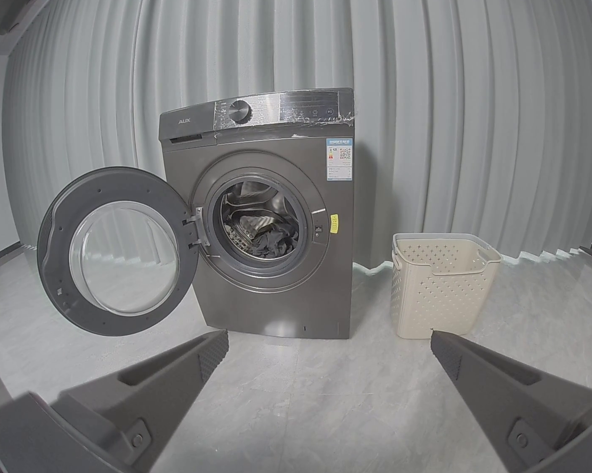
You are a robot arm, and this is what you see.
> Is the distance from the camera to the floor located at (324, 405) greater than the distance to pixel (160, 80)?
No.
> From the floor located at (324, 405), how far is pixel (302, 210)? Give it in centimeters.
Approx. 58.6 centimeters.
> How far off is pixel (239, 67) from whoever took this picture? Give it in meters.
Approx. 0.952 meters.
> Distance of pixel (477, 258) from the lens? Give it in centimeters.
Approx. 69.8 centimeters.
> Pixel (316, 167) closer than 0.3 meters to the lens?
No.
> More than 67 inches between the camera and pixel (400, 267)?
No.
